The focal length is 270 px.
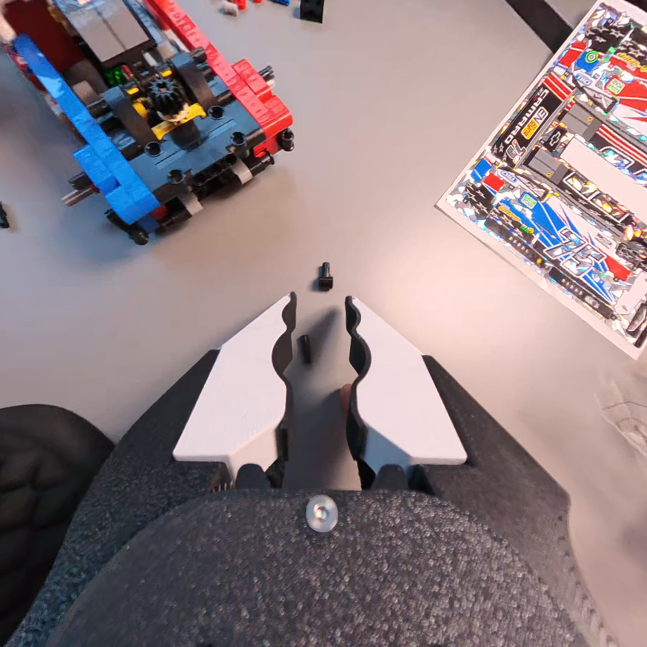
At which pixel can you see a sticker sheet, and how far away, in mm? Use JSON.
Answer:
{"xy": [567, 168], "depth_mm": 192}

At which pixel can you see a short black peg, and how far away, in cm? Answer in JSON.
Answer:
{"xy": [305, 348], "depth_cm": 15.3}

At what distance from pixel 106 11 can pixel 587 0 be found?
0.349m

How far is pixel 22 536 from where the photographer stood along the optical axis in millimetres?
114

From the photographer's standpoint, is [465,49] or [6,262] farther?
[465,49]

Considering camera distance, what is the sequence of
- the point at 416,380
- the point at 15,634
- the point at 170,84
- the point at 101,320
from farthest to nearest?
the point at 101,320 > the point at 170,84 > the point at 416,380 > the point at 15,634

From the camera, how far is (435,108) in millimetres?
191

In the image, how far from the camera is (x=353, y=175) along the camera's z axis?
0.178m

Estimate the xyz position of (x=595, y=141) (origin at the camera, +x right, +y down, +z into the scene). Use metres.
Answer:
(0.196, -0.131, 0.196)

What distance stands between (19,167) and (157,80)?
0.401 ft

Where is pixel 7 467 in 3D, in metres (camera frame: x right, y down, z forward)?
(-0.137, 0.063, 0.118)

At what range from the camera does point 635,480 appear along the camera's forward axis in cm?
16.1

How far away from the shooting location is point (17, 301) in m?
0.147

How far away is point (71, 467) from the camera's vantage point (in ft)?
0.401

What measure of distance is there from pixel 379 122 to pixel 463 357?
0.166m

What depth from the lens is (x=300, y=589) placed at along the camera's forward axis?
0.135ft

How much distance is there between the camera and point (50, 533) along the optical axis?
0.115 metres

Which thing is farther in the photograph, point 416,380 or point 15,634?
point 416,380

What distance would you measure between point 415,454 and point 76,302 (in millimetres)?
185
